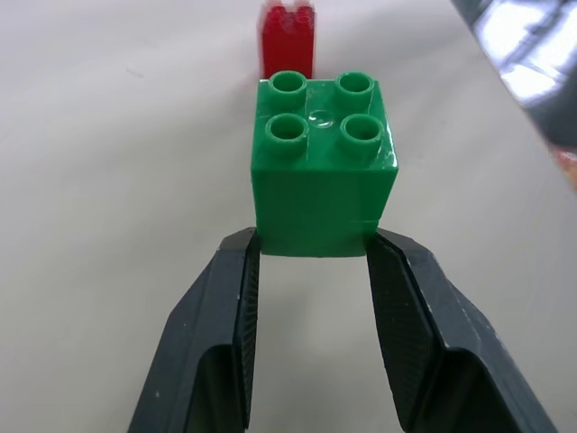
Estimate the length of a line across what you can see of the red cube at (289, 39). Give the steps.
Actual span ~ 3.3 cm
Endpoints: (259, 39), (314, 39)
Span in the image = 314 - 259 = 55 px
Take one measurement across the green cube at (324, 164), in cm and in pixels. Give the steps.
Actual span ~ 3.2 cm
Endpoints: (251, 163), (397, 165)
Span in the image = sqrt((397 - 251)**2 + (165 - 163)**2) = 146 px
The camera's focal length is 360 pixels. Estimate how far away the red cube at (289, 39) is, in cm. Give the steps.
Distance = focal length * actual span / span in the image = 360 * 3.3 / 55 = 21.6 cm
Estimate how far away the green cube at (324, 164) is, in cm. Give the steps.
Distance = focal length * actual span / span in the image = 360 * 3.2 / 146 = 7.9 cm
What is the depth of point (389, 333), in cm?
7.6
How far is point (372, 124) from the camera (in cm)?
8.1
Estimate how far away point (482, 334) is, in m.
0.059
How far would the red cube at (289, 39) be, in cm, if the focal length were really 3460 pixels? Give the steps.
Distance = focal length * actual span / span in the image = 3460 * 3.3 / 55 = 207.6 cm
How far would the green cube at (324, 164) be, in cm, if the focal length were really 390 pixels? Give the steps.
Distance = focal length * actual span / span in the image = 390 * 3.2 / 146 = 8.5 cm
